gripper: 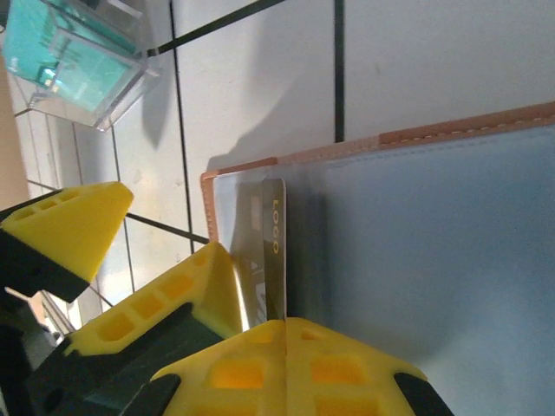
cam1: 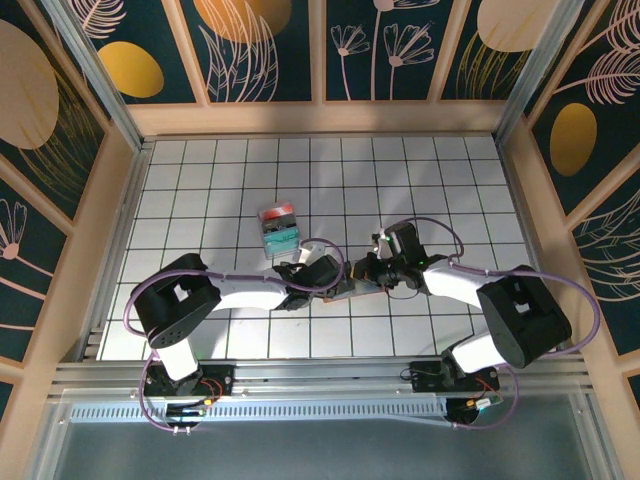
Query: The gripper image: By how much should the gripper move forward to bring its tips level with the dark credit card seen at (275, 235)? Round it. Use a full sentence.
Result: Along the gripper's pointing direction, the dark credit card seen at (275, 235) lies ahead of the fingertips by 3 centimetres.
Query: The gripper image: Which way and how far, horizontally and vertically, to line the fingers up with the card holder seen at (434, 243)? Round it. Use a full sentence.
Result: For the TCP to aim directly at the card holder seen at (434, 243), the required in-plane correction is 4 centimetres to the right and 3 centimetres up.
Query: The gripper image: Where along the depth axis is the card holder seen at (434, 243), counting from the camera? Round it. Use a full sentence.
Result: The scene depth at the card holder seen at (434, 243) is 9 centimetres.
